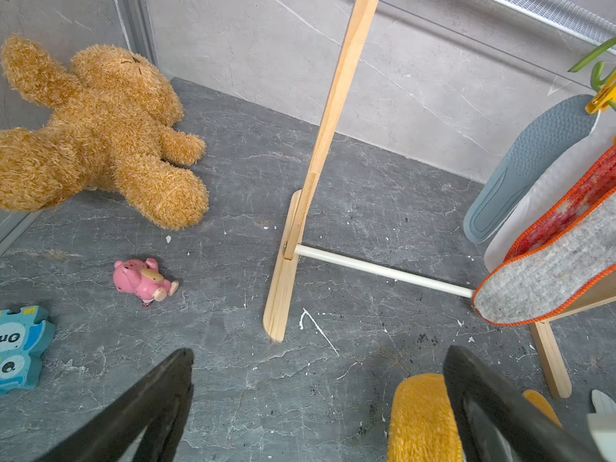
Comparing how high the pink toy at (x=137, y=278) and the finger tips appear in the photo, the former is higher.
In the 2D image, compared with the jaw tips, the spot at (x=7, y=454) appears lower.
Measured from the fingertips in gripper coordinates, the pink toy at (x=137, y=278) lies 7.8 inches left, 3.5 inches down and 6.3 inches forward.
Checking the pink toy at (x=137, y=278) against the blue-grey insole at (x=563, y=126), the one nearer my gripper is the pink toy.
